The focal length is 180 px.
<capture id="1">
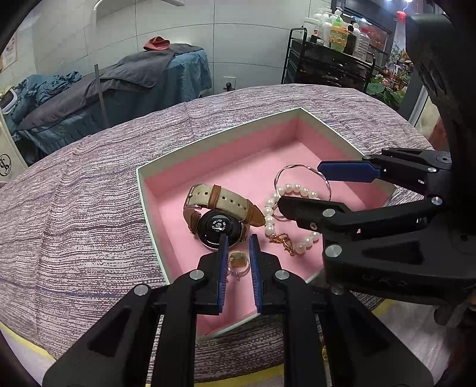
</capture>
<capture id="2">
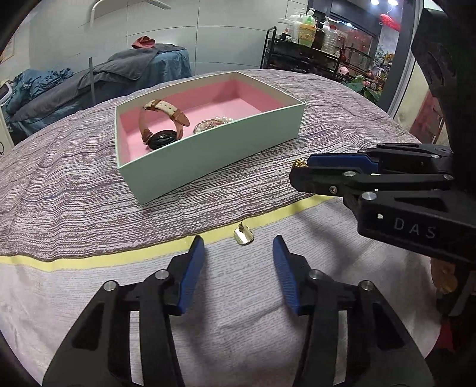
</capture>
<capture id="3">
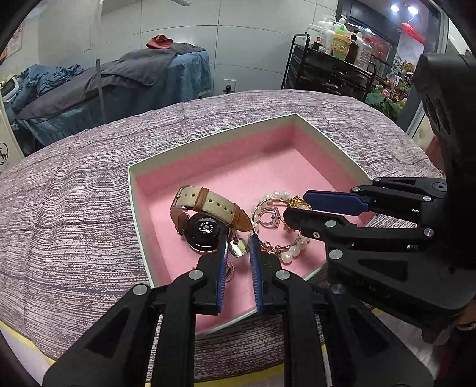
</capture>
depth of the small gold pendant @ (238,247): 4.9 inches
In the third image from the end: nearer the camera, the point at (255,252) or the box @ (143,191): the point at (255,252)
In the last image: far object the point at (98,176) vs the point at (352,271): the point at (98,176)
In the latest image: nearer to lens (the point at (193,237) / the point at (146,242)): the point at (146,242)
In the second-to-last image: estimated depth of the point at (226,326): 3.6 inches
